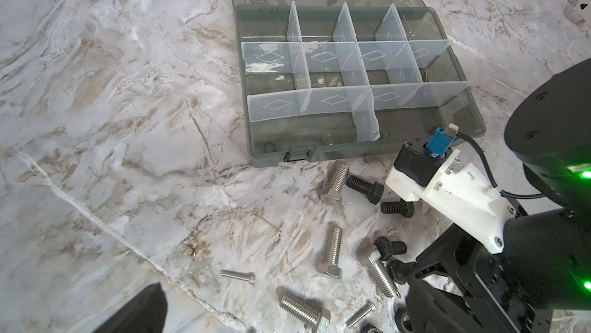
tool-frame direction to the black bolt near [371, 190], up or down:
Down
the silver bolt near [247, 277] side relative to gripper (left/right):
Left
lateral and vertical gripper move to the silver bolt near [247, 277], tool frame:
4 centimetres left, then 13 centimetres down
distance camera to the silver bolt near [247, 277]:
26 centimetres
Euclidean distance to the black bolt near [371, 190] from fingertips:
23 centimetres
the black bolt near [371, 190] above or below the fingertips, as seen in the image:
Above
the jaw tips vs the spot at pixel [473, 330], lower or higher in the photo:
Higher
